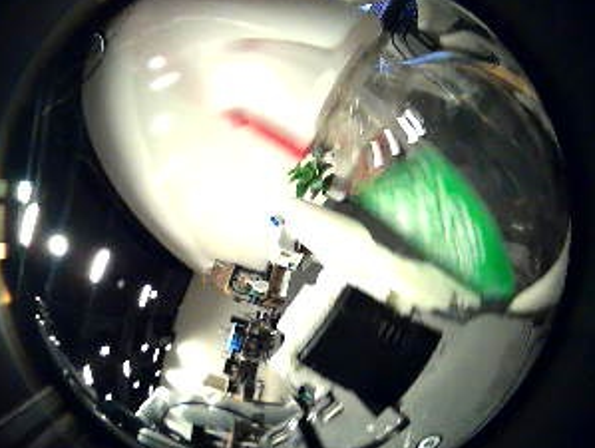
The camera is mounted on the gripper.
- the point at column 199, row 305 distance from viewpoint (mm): 4616
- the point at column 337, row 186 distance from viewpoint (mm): 529
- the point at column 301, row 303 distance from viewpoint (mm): 466
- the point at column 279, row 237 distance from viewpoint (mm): 927
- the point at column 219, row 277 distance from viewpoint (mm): 2310
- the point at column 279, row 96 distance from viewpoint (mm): 479
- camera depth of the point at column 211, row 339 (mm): 3866
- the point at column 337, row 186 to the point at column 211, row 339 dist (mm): 6105
